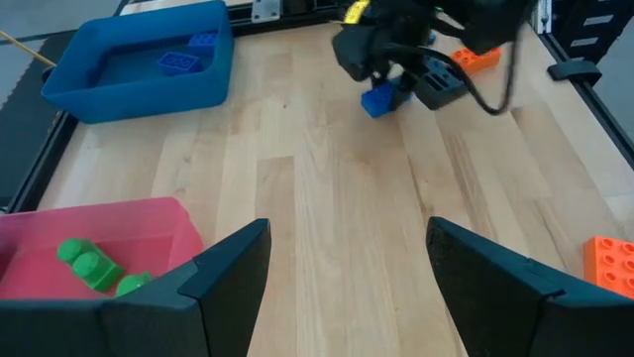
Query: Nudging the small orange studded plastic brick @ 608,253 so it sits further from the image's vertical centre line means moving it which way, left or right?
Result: right
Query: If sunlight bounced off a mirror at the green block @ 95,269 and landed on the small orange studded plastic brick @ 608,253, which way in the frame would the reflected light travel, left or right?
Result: right
